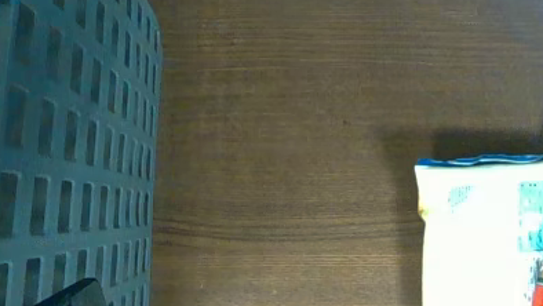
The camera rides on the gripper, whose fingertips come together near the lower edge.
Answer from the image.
Right now, the dark grey basket near (46,32) is 20.1 cm from the gripper tips.
The sideways correction needed to align the end effector with the white packet near (487,192) is 13.2 cm to the right.
Only counting the approach direction, the white packet near (487,192) is forward of the fingertip plane by 25.5 cm.
